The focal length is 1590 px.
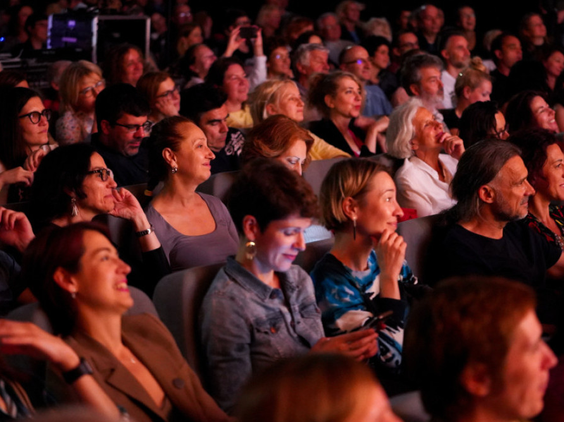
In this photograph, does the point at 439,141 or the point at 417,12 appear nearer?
the point at 439,141

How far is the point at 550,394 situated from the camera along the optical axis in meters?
3.54

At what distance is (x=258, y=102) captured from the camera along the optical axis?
9756 millimetres

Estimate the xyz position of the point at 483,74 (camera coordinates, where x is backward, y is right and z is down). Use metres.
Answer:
(-10.72, 1.36, -0.92)

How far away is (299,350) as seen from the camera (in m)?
4.28

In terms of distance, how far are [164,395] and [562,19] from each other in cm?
1409

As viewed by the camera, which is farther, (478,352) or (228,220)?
(228,220)

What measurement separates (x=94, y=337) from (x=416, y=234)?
87.8 inches

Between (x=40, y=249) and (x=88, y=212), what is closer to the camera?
(x=40, y=249)

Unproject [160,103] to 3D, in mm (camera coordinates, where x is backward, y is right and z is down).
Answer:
(-9438, -720, -640)

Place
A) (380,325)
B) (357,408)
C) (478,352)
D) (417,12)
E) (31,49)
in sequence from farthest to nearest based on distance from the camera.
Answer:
(417,12) → (31,49) → (380,325) → (478,352) → (357,408)

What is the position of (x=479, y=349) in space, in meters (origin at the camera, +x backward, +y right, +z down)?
(-2.98, 0.37, 0.26)

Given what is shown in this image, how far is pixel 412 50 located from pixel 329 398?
11.2m

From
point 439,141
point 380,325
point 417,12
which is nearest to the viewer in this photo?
point 380,325

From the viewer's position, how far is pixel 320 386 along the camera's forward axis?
2426 millimetres

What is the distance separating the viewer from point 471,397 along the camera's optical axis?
3.06m

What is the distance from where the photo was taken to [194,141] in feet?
21.1

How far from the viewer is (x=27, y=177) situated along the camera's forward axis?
7019 mm

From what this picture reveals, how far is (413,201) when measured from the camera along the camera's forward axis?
748 cm

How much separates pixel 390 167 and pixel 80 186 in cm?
262

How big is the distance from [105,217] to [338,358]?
333 cm

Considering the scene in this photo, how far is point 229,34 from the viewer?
1539cm

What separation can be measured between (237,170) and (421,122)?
1.04 metres
